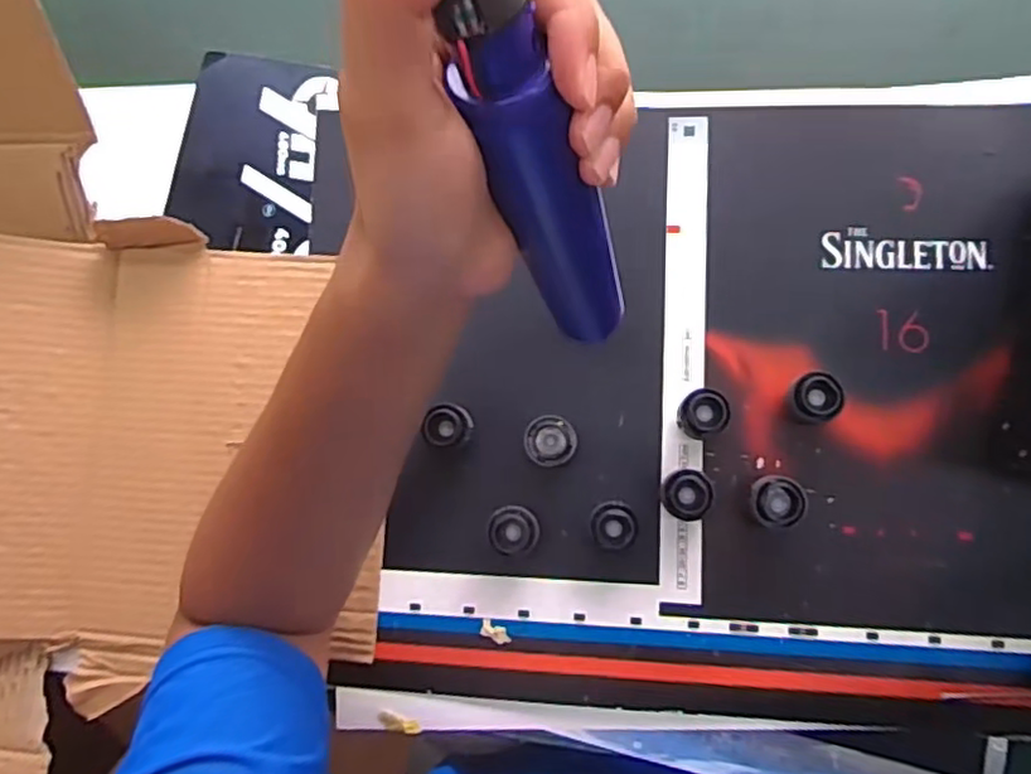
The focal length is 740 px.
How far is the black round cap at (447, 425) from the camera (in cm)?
44.2
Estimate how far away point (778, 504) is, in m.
0.408
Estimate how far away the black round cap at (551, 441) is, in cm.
43.6
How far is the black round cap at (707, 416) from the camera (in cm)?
42.9
